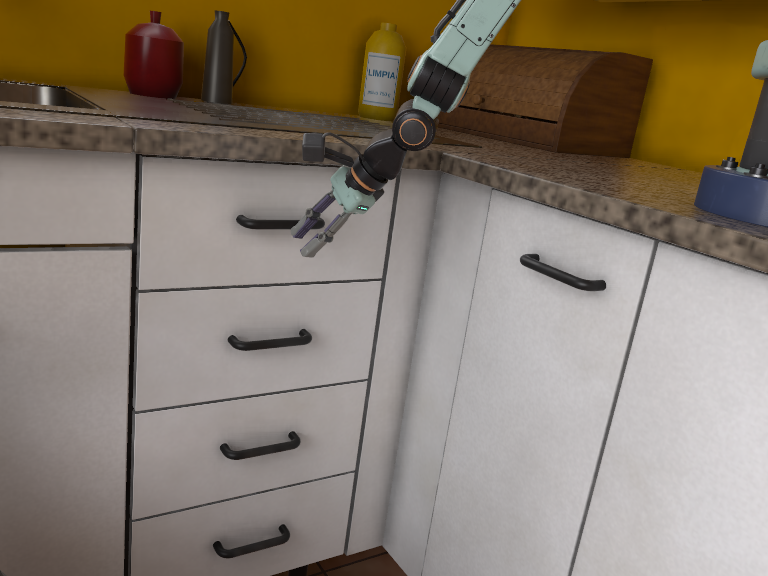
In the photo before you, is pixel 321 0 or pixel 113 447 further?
pixel 321 0

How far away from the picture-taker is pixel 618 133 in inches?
54.22

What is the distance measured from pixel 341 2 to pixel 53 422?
105.5cm

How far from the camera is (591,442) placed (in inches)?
32.16

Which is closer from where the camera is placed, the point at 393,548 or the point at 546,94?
the point at 393,548

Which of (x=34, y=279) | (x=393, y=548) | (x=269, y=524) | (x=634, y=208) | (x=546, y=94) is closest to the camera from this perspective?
(x=634, y=208)

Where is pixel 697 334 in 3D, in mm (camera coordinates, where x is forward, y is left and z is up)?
(694, -322, -48)

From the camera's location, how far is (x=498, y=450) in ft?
3.15

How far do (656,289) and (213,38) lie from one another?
0.94 m

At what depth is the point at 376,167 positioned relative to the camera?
0.77 metres

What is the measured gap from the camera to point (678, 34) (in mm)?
1335

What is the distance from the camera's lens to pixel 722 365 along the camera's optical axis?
2.207 feet

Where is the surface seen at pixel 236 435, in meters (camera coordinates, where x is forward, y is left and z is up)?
(1.004, 0.219, -0.219)

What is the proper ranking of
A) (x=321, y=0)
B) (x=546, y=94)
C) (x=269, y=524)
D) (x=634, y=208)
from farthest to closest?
1. (x=321, y=0)
2. (x=546, y=94)
3. (x=269, y=524)
4. (x=634, y=208)

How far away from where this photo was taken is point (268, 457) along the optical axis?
1.05m

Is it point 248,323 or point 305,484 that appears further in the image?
point 305,484

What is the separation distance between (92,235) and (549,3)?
125.7 centimetres

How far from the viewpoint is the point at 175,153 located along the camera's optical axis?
31.35 inches

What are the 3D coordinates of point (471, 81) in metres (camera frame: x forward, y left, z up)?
(1.471, -0.191, 0.450)

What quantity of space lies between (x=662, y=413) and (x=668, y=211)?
0.22 m

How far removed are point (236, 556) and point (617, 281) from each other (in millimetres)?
698

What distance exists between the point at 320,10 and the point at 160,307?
33.82 inches

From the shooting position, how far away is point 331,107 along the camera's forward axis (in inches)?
60.54
